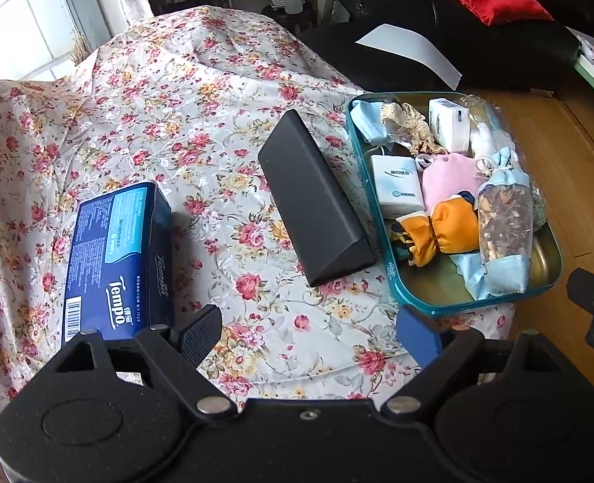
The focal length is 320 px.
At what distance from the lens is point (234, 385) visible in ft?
0.78

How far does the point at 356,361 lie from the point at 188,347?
6.84 inches

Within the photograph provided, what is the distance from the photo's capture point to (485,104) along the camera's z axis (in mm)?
321

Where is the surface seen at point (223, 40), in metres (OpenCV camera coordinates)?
(-0.135, -0.355, 0.484)

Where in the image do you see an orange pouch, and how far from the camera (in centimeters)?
(445, 229), 25.6 centimeters

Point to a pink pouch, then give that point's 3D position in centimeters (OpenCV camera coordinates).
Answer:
(441, 178), at (14.2, -6.2, 29.3)

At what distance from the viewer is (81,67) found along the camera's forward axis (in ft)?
1.60

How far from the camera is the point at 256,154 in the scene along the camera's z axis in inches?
13.96

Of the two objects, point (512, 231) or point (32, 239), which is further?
point (32, 239)

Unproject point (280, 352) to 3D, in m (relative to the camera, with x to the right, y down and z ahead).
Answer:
(-0.013, 0.089, 0.248)

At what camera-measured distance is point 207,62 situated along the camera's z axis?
46.0cm

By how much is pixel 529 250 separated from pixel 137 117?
1.674 ft

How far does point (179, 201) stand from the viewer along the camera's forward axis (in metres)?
0.33

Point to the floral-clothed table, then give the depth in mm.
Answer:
(178, 104), 419 mm

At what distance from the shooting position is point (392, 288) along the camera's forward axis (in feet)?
0.88

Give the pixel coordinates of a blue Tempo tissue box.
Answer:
(117,255)

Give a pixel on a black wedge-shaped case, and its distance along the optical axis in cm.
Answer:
(316, 208), 26.0 cm

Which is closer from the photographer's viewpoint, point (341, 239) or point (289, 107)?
point (341, 239)

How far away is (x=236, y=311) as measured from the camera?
0.27m

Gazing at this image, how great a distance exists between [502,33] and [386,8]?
0.40 metres

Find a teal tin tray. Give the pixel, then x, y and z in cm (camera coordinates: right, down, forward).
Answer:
[458, 309], at (13.5, 5.8, 24.3)

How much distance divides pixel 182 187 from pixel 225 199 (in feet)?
0.19

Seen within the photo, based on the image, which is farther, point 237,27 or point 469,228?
point 237,27
